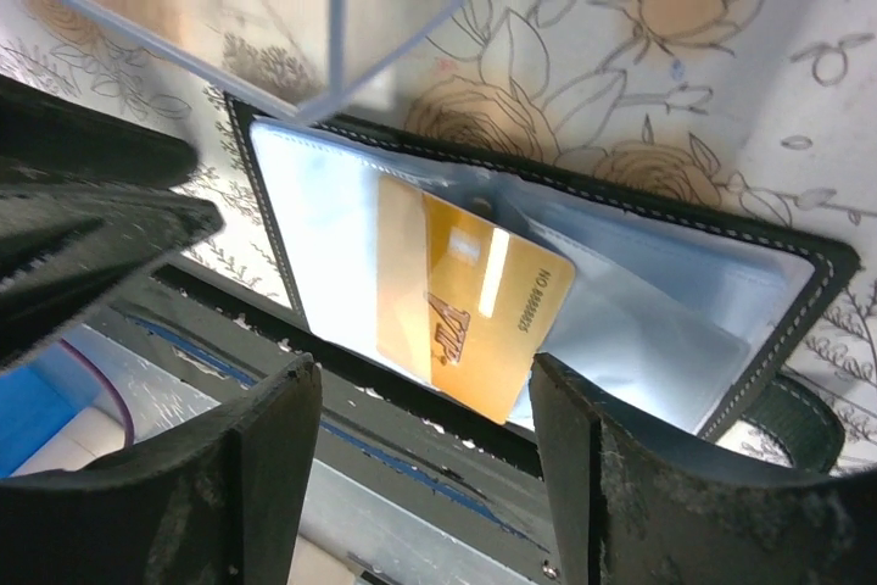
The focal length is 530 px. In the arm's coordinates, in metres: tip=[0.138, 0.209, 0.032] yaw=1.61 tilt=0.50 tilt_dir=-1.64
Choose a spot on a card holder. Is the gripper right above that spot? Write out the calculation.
Card holder: pixel (750, 274)
Spot straight below the gripper: (451, 323)
Gap right in the image ≈ 0.065 m
Gap up in the image ≈ 0.043 m
Image right, in the arm's axes = (cos(yaw), sin(yaw)) = (cos(1.61), sin(1.61)) = (-0.039, 0.999)
Image up, in the arm's axes = (-sin(yaw), cos(yaw)) = (-0.999, -0.039)
Move = gap right × image right + gap up × image up = 0.065 × (-0.039, 0.999) + 0.043 × (-0.999, -0.039) = (-0.045, 0.063) m
New position = tip + move = (0.138, 0.209) + (-0.045, 0.063) = (0.093, 0.272) m
Length of the move = √((-0.045)² + 0.063²) = 0.077 m
Lined up (within 0.02 m)? 0.077 ≥ 0.02, so no
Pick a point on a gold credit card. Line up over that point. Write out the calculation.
Gold credit card: pixel (474, 285)
Spot straight below the gripper: (451, 323)
Gap right in the image ≈ 0.006 m
Gap up in the image ≈ 0.019 m
Image right, in the arm's axes = (cos(yaw), sin(yaw)) = (cos(1.61), sin(1.61)) = (-0.039, 0.999)
Image up, in the arm's axes = (-sin(yaw), cos(yaw)) = (-0.999, -0.039)
Move = gap right × image right + gap up × image up = 0.006 × (-0.039, 0.999) + 0.019 × (-0.999, -0.039) = (-0.019, 0.005) m
New position = tip + move = (0.138, 0.209) + (-0.019, 0.005) = (0.119, 0.214) m
Length of the move = √((-0.019)² + 0.005²) = 0.01965 m
Lined up before moving (within 0.02 m)? 0.01965 < 0.02, so yes
